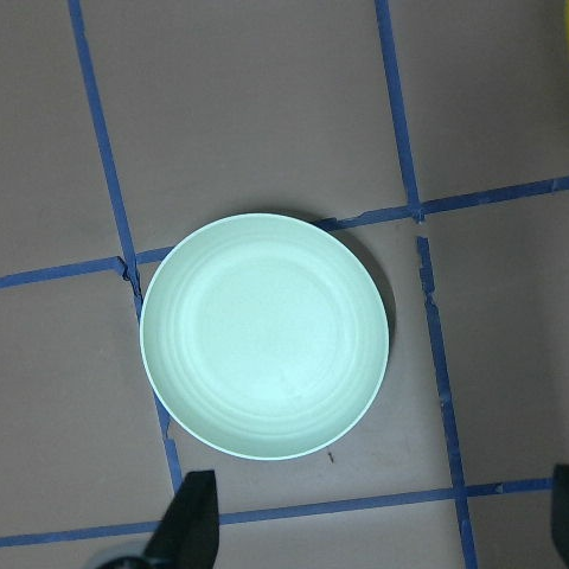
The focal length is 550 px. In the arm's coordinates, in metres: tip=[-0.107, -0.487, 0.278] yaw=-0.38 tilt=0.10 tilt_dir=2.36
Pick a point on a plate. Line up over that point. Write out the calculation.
Plate: pixel (266, 325)
Spot straight below the gripper: (389, 335)
Gap right in the picture ≈ -0.102 m
Gap up in the picture ≈ 0.005 m
Picture right, in the arm's axes = (cos(yaw), sin(yaw)) = (cos(-0.38), sin(-0.38)) = (0.929, -0.371)
Picture up, in the arm's axes = (-sin(yaw), cos(yaw)) = (0.371, 0.929)
Move = gap right · picture right + gap up · picture up = -0.102 · (0.929, -0.371) + 0.005 · (0.371, 0.929) = (-0.093, 0.042) m
Target = tip + move = (-0.107, -0.487) + (-0.093, 0.042) = (-0.200, -0.445) m
Distance to move = √((-0.093)² + 0.042²) = 0.102 m
Lined up before moving (within 0.02 m)? 0.102 ≥ 0.02, so no
